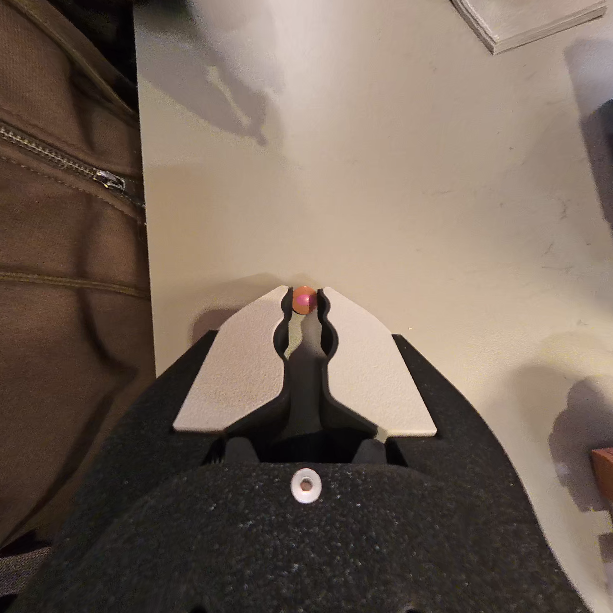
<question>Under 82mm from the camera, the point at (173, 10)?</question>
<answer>no</answer>
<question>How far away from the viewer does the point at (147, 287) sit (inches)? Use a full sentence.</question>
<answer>Looking through the camera, the point at (147, 287) is about 6.5in away.</answer>
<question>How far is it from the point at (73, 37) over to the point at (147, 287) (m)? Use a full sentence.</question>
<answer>In the real scene, the point at (73, 37) and the point at (147, 287) are separated by 0.153m, point to point.</answer>
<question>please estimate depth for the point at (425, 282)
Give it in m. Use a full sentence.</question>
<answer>The range from the camera to the point at (425, 282) is 0.159m.</answer>
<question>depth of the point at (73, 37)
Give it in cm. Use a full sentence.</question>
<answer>In camera coordinates, the point at (73, 37) has a depth of 15.3cm.</answer>
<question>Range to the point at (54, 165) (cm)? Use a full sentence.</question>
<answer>In camera coordinates, the point at (54, 165) has a depth of 13.2cm.</answer>
